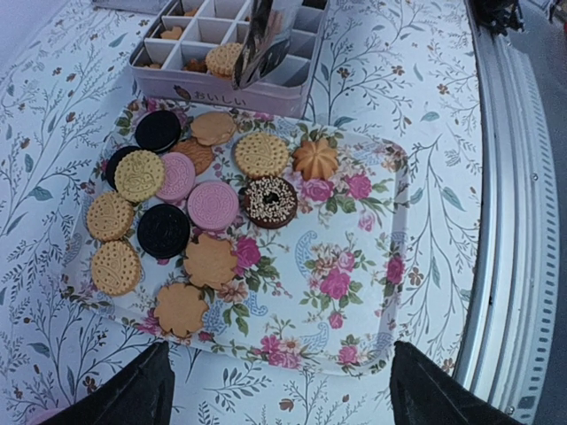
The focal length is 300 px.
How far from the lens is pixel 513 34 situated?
1.285ft

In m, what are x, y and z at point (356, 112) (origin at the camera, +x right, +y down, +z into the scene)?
(0.080, -0.102, 0.301)

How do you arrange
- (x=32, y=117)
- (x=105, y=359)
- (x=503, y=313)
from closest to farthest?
1. (x=105, y=359)
2. (x=503, y=313)
3. (x=32, y=117)

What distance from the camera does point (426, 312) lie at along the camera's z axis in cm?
23.9

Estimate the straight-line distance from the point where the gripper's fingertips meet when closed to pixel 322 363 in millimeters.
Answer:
144

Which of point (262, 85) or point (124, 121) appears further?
point (124, 121)

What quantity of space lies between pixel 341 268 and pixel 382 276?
0.037 metres

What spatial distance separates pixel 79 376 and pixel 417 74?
19.49 inches

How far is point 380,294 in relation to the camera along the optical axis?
0.240 metres

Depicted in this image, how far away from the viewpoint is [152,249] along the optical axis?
232 millimetres

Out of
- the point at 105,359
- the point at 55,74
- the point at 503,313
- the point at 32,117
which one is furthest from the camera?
the point at 55,74

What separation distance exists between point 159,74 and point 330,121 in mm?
173

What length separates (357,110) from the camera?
0.302 meters

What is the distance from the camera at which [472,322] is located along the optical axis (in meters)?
0.236

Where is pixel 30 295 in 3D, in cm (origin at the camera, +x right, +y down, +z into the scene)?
(-25.3, 8.8, 22.4)

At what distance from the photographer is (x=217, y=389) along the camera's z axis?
21.3 centimetres

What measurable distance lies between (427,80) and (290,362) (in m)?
0.349

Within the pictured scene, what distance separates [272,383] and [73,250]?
211mm

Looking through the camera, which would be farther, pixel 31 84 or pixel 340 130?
pixel 31 84

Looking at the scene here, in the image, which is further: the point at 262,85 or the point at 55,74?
the point at 55,74

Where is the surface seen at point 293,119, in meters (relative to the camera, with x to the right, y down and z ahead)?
(0.012, -0.084, 0.276)

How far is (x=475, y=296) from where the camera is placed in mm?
246

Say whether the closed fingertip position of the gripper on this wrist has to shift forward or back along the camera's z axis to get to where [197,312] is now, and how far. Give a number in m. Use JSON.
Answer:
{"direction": "forward", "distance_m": 0.124}

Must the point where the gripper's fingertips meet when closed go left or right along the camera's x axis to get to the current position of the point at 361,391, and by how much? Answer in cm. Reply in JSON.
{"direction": "right", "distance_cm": 6.8}

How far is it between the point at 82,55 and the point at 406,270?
0.478 m

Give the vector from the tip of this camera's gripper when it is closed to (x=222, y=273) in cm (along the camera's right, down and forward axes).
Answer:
(-4.5, -0.2, 13.4)

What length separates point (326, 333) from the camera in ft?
0.753
